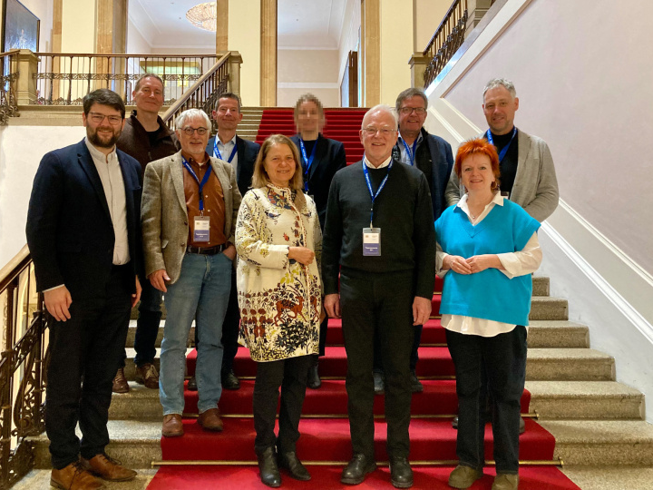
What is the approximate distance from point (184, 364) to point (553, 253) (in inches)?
113

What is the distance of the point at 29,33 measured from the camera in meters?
12.2

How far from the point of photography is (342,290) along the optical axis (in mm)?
2273

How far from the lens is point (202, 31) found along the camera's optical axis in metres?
17.1

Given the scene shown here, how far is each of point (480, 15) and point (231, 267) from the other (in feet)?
17.5

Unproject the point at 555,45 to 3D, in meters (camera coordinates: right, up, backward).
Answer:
(1.84, 1.60, -4.15)

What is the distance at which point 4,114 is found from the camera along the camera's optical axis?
23.6ft

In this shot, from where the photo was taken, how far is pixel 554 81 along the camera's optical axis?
4140 mm

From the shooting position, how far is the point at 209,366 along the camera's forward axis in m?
2.46

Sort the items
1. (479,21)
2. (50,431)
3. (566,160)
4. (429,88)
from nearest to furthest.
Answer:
(50,431)
(566,160)
(479,21)
(429,88)

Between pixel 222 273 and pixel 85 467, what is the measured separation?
1.05m

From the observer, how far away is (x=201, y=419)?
2525mm

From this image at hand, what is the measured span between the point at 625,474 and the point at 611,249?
142 cm

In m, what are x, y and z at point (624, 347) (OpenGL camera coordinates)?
(1.77, -0.61, -3.09)

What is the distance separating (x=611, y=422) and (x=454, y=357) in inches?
49.0

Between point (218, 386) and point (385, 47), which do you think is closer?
point (218, 386)

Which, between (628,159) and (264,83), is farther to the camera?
(264,83)

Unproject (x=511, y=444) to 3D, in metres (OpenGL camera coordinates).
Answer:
(0.79, -0.85, -2.20)

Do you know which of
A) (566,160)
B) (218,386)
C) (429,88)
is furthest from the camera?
(429,88)

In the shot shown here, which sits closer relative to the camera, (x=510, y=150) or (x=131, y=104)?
(x=510, y=150)

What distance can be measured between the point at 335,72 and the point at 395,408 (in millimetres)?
17267

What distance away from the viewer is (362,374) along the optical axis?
2.24 metres

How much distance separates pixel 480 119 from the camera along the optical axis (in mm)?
5648
